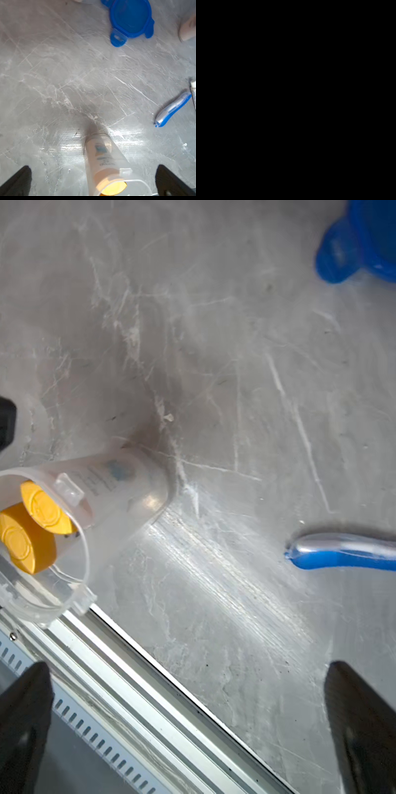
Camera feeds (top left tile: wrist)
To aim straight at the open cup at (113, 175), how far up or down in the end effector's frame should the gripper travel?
down 6.4 cm
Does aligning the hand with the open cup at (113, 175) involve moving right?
yep
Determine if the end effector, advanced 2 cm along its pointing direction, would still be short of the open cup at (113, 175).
yep
